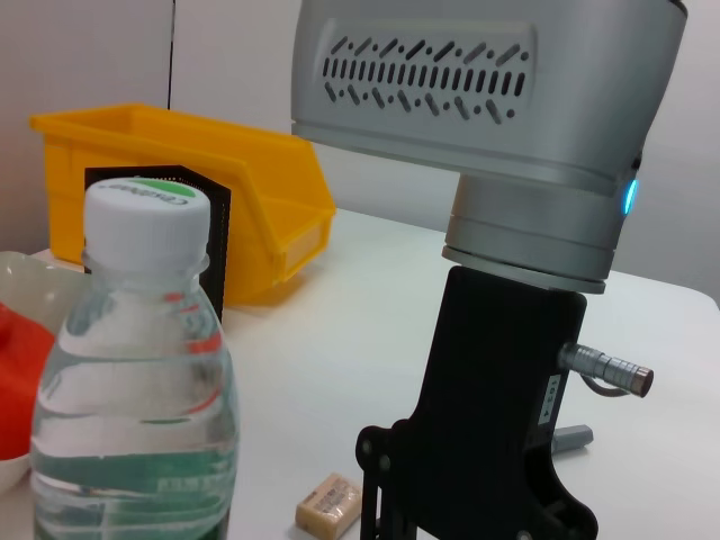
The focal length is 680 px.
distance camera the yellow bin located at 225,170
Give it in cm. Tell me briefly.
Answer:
Around 49.5 centimetres.
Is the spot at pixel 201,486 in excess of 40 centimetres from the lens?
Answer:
no
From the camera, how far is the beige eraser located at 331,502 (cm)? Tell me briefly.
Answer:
Roughly 32.9 centimetres.
